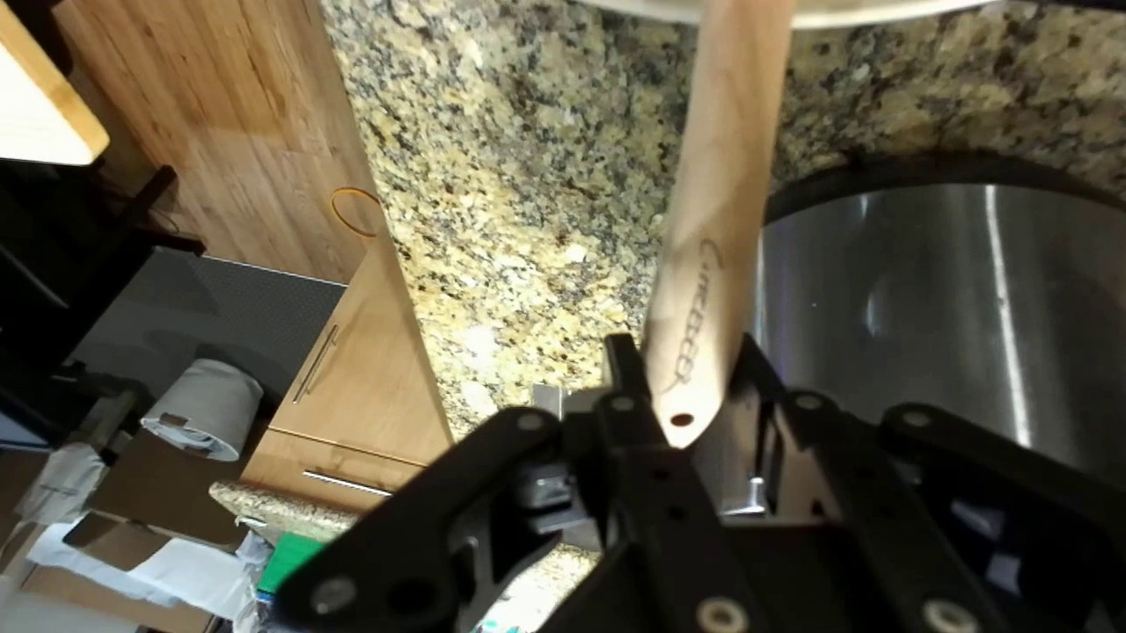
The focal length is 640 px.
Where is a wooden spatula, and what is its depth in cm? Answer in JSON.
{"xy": [701, 293], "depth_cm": 14.6}
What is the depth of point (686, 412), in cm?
15.6
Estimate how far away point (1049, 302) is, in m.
0.220
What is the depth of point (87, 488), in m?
3.567
